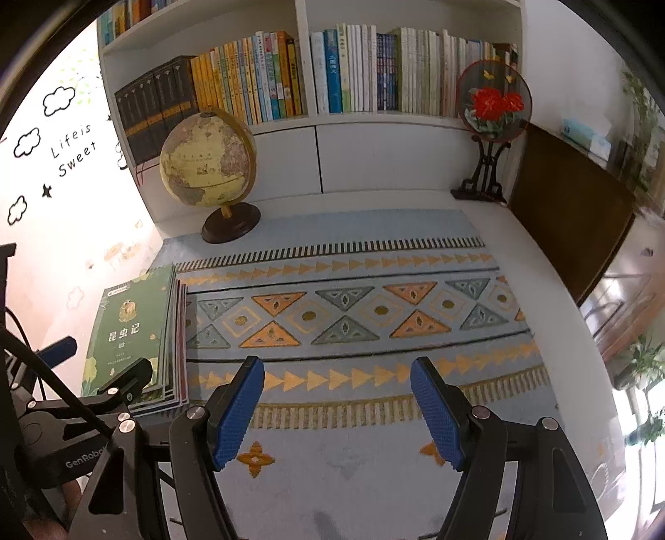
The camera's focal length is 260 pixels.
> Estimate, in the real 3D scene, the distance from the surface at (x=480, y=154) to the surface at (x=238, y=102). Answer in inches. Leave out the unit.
22.3
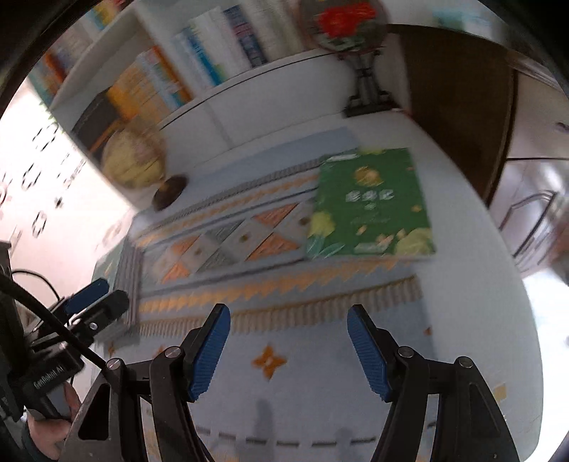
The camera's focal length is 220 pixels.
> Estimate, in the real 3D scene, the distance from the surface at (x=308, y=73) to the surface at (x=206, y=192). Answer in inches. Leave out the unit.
15.1
